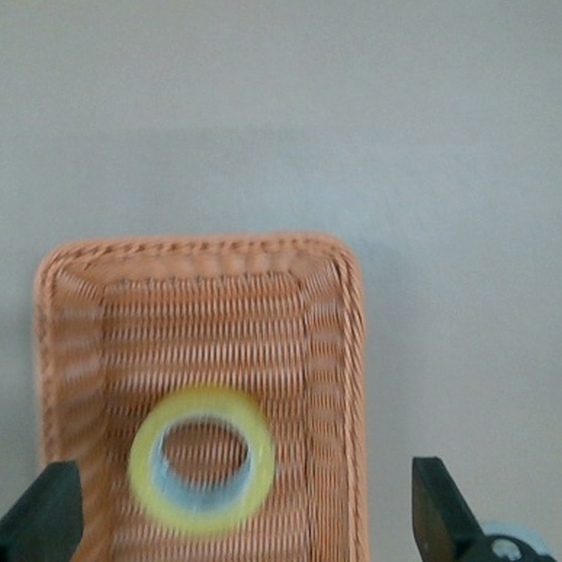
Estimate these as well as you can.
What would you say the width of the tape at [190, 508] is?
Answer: around 4.4 inches
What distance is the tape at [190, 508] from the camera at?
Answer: around 17.4 inches
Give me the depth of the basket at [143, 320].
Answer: around 18.6 inches
